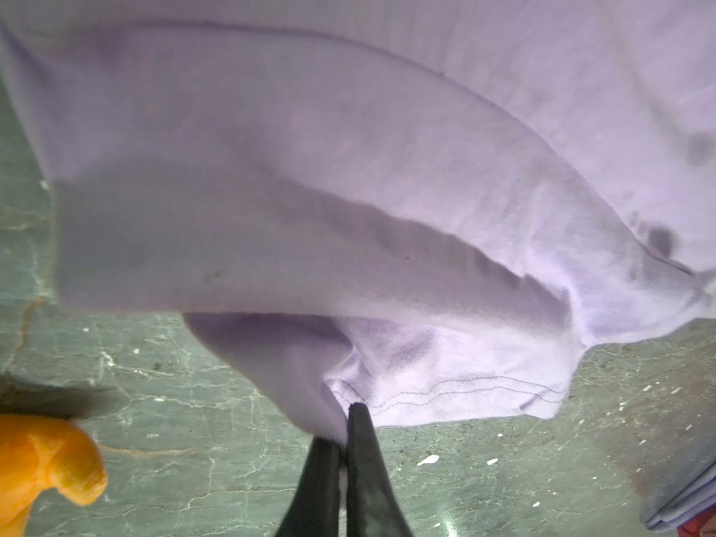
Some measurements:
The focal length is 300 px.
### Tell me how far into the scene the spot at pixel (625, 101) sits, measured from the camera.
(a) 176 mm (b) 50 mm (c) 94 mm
c

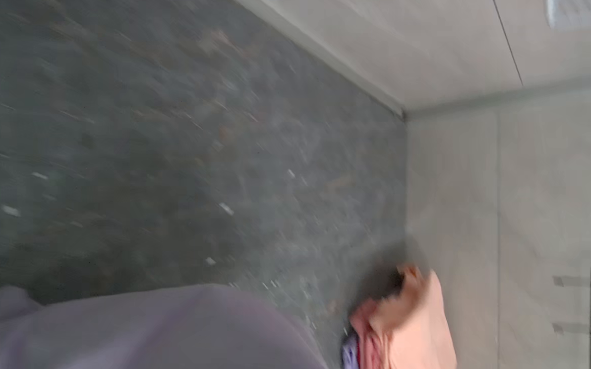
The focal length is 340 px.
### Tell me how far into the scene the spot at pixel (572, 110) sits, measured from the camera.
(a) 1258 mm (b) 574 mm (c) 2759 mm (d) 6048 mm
b

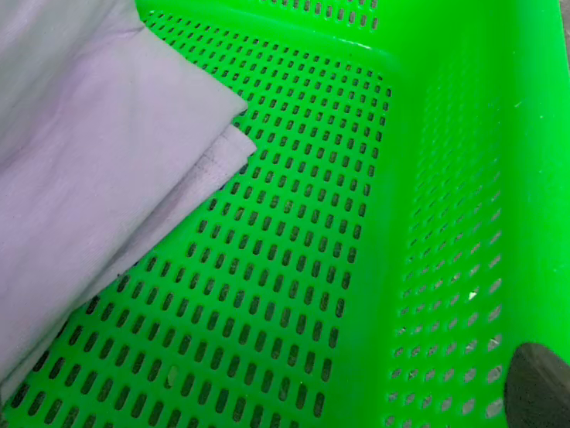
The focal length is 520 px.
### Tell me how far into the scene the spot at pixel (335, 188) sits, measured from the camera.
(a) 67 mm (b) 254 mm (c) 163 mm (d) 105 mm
b

